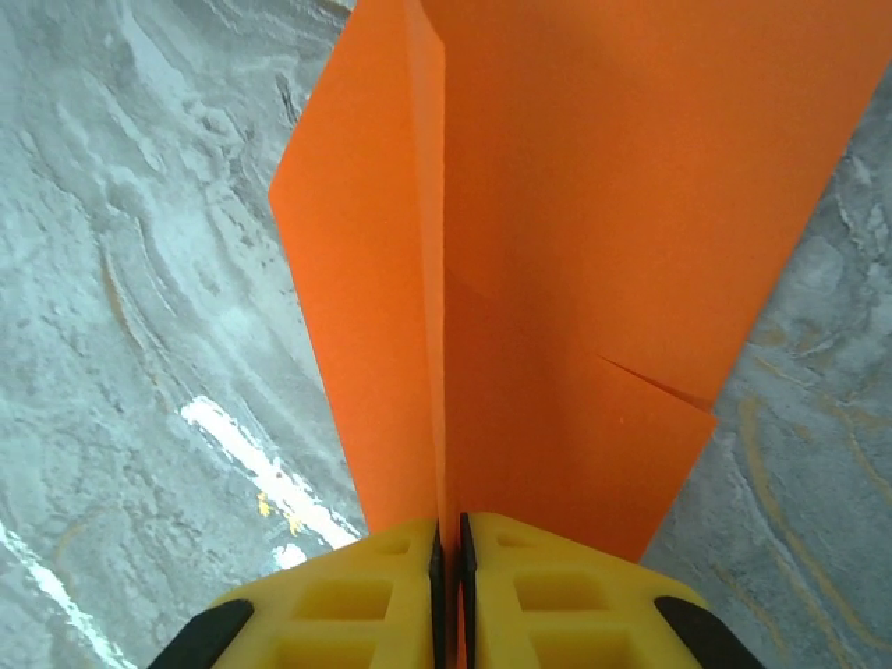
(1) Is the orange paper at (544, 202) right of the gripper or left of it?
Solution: right
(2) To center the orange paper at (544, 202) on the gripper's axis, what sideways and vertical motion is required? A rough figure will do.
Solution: 2 cm right, 5 cm up
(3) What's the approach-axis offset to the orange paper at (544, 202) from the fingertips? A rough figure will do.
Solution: 3 cm
